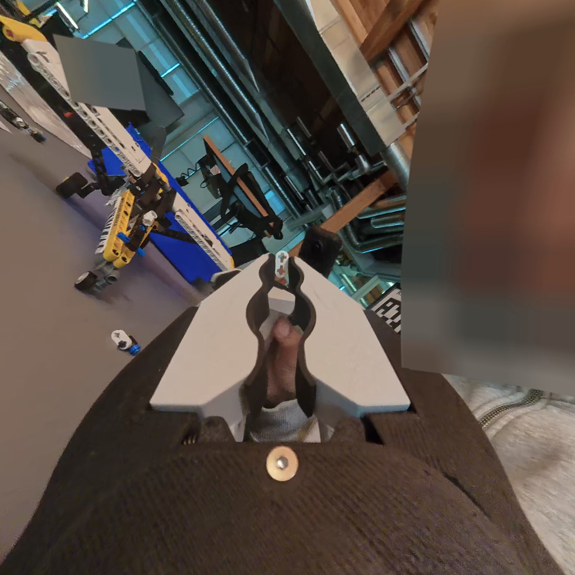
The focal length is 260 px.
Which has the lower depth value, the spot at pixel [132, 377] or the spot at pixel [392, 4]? the spot at pixel [132, 377]
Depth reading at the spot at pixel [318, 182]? 485cm
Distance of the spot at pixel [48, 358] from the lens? 13cm
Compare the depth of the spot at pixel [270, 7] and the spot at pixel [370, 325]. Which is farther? the spot at pixel [270, 7]
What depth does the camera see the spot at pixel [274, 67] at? 399cm
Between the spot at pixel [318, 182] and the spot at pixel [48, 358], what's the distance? 516cm
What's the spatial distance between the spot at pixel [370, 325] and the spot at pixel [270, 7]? 469cm
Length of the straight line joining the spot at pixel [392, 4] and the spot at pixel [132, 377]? 323cm
